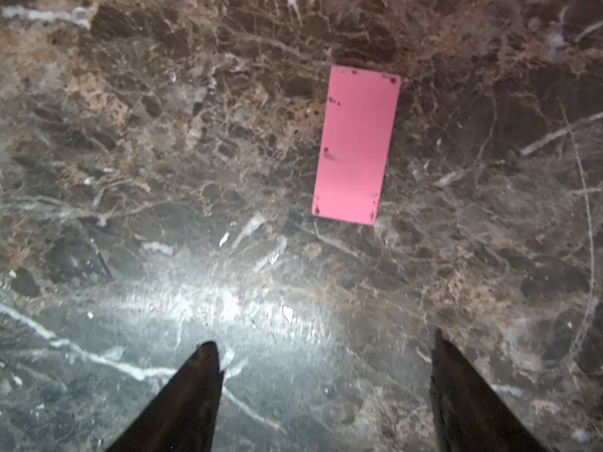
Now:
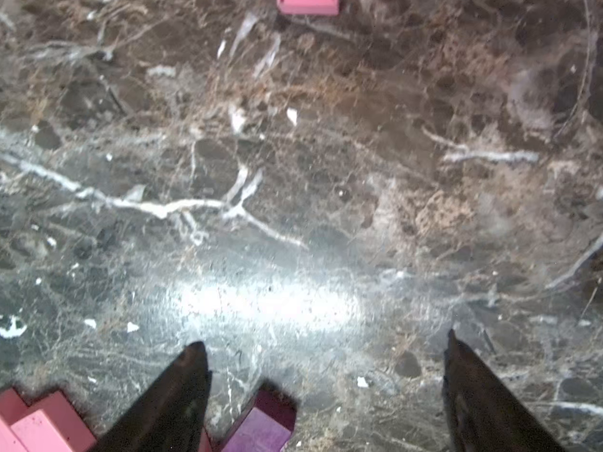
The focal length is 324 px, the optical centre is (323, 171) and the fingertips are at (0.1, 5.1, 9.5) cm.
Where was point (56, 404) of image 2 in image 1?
out of view
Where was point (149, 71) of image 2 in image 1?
[144, 245]
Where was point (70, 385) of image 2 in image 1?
out of view
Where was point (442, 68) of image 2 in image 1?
[444, 300]
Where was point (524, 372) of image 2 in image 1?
out of view
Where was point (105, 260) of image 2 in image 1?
[73, 407]
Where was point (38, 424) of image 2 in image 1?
out of view
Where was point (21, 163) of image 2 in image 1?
out of view
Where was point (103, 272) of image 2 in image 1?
[70, 417]
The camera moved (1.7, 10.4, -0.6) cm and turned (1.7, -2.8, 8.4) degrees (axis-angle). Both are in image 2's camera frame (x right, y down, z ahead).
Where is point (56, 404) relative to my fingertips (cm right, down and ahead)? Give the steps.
In image 1: out of view, so can't triangulate
Depth ≈ 21.4 cm
Right of the camera ≈ -17.7 cm
Down from the camera ≈ 14.4 cm
From the fingertips = (right, down, depth) − fingertips = (-17.7, 14.4, 21.4) − (0.1, 5.1, 9.5) = (-17.8, 9.3, 11.9) cm
Would closing now pinch that exact spot? no
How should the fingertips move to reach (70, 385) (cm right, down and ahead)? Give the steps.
In image 1: out of view, so can't triangulate
Depth ≈ 22.0 cm
Right of the camera ≈ -17.3 cm
Down from the camera ≈ 13.6 cm
From the fingertips = (right, down, depth) − fingertips = (-17.3, 13.6, 22.0) − (0.1, 5.1, 9.5) = (-17.4, 8.5, 12.5) cm
Would closing now pinch that exact spot? no
